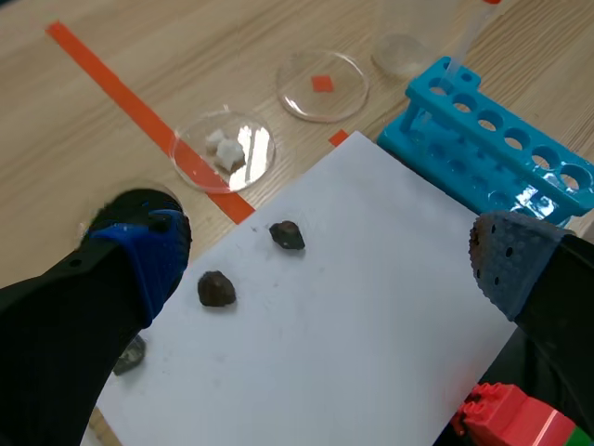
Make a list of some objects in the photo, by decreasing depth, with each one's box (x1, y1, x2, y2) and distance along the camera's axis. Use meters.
red toy block: [311, 75, 334, 93], 0.364 m
clear petri dish: [277, 50, 369, 123], 0.363 m
orange tape strip: [329, 129, 349, 147], 0.338 m
test tube: [372, 0, 458, 76], 0.335 m
orange tape strip: [45, 22, 254, 224], 0.335 m
clear petri dish: [169, 109, 276, 193], 0.323 m
white stone: [206, 128, 226, 150], 0.318 m
blue test tube rack: [378, 58, 594, 226], 0.313 m
white stone: [216, 138, 244, 172], 0.312 m
clear petri dish: [71, 178, 181, 249], 0.303 m
dark rock: [269, 220, 305, 250], 0.274 m
white paper sheet: [98, 133, 514, 446], 0.270 m
dark rock: [198, 270, 237, 308], 0.256 m
dark rock: [113, 335, 146, 375], 0.239 m
red toy block: [452, 384, 575, 446], 0.209 m

